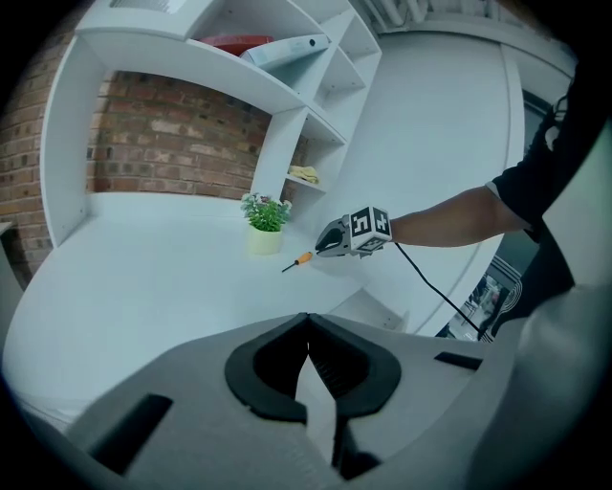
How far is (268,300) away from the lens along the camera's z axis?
0.960ft

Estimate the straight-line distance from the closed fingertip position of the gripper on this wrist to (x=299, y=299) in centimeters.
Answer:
23.8

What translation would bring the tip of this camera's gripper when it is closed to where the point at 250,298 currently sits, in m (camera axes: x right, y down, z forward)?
(-0.126, 0.064, 0.171)

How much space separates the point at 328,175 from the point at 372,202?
0.367m

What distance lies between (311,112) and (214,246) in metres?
0.551

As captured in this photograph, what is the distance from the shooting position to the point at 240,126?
1.698 ft

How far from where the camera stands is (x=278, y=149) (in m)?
0.485

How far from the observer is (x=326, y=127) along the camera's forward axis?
0.483 metres

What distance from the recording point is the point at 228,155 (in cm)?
55.5

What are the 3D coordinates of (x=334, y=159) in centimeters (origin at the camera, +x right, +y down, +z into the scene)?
(13.4, -40.2, 63.7)

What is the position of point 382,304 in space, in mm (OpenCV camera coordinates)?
(308, 256, 523)

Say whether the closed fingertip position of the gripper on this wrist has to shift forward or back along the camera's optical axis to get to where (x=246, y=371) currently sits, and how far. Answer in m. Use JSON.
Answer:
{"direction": "back", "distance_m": 0.069}

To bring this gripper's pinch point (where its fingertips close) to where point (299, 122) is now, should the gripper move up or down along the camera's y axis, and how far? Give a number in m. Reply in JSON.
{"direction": "up", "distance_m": 0.459}

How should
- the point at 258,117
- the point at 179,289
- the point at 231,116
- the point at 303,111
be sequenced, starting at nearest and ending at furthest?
1. the point at 179,289
2. the point at 303,111
3. the point at 231,116
4. the point at 258,117

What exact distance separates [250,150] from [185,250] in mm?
552

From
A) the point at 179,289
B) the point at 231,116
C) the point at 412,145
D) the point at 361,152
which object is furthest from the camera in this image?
the point at 361,152

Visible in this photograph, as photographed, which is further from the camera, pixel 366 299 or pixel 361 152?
pixel 361 152

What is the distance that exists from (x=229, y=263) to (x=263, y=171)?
41.0 cm

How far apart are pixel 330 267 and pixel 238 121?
0.749m

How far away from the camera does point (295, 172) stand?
55.8 centimetres

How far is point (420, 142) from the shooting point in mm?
605

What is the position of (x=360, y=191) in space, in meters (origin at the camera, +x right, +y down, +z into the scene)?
(0.358, -0.337, 0.905)

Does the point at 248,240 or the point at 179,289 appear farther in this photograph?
the point at 248,240

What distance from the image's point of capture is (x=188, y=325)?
17.4cm

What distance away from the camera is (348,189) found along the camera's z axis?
3.150 feet

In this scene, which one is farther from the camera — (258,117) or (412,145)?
(412,145)

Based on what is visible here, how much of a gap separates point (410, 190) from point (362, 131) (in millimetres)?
552
